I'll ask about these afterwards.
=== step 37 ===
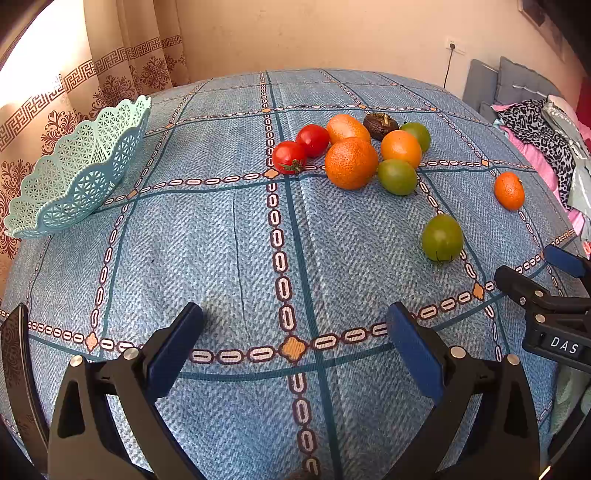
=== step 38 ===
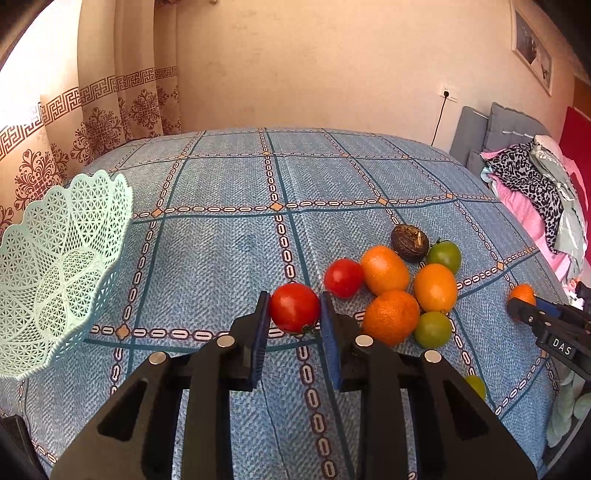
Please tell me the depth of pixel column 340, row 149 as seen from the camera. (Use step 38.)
37.0 centimetres.

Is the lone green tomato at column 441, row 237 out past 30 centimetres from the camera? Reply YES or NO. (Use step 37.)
NO.

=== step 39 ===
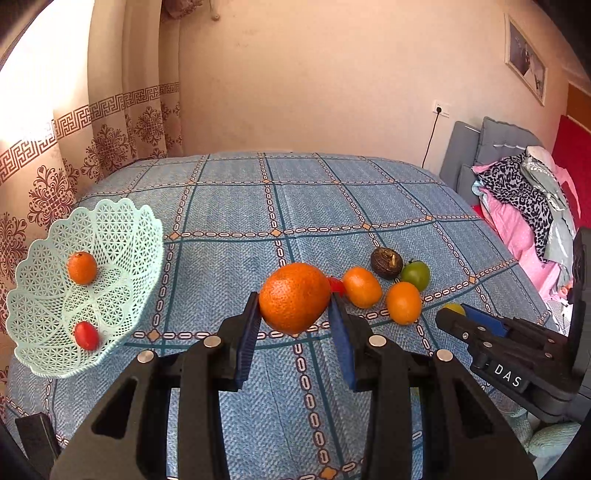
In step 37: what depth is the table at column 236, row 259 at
13.0 centimetres.

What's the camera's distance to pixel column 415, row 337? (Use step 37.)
7.5 centimetres.

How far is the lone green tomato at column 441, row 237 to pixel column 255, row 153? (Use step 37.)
16.4 centimetres.

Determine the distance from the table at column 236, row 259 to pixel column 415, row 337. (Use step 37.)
10.2 centimetres.

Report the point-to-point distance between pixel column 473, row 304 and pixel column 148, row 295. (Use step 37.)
20.1 centimetres.

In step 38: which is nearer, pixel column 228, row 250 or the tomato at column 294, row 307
The tomato at column 294, row 307.

